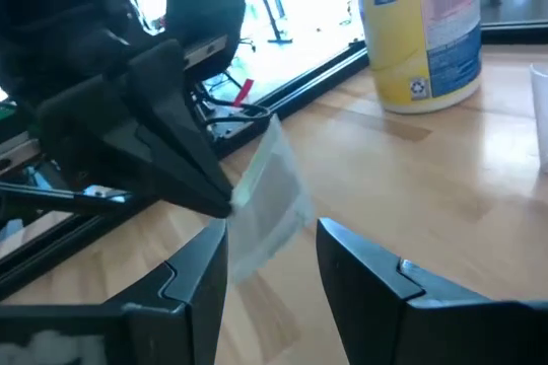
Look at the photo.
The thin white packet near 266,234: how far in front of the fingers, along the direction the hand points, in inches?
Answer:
0.6 inches
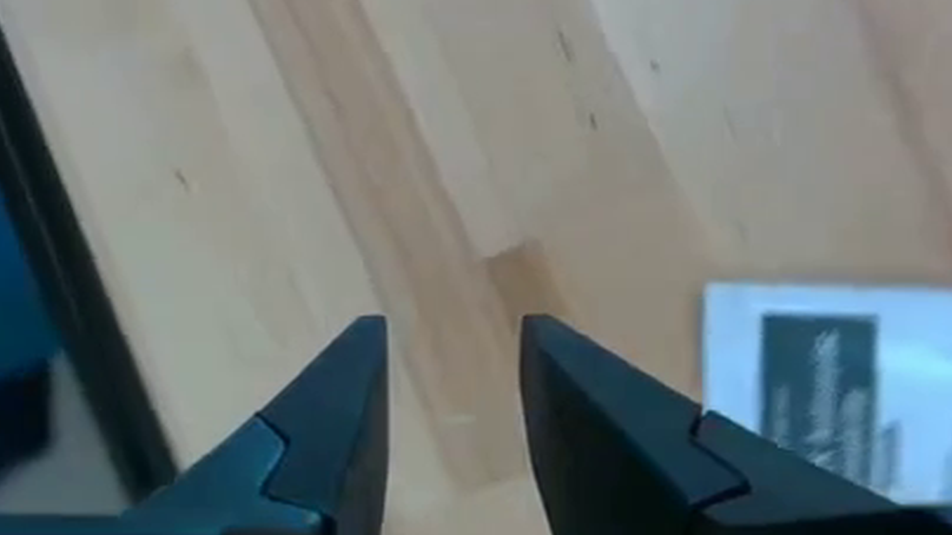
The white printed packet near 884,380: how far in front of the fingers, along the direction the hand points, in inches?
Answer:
1.1 inches
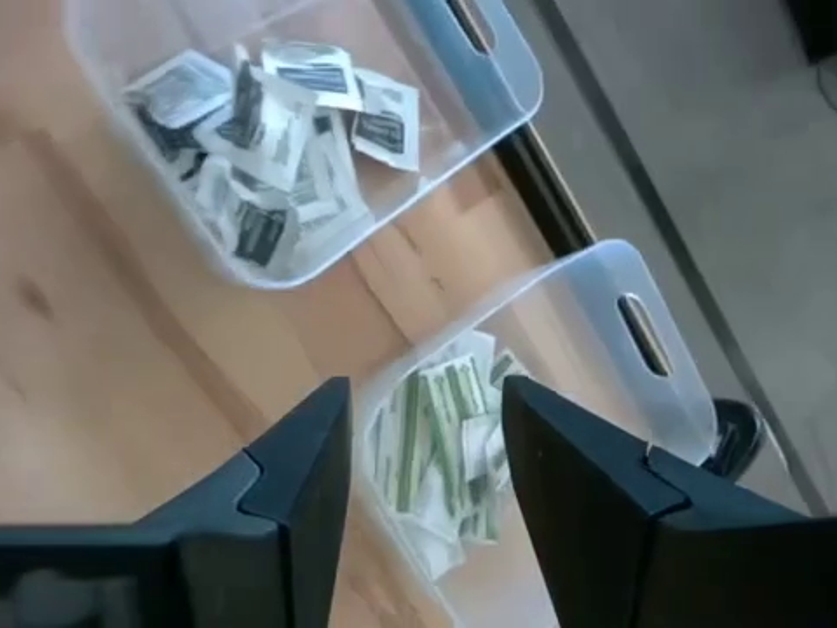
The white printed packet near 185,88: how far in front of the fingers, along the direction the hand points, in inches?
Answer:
8.0 inches
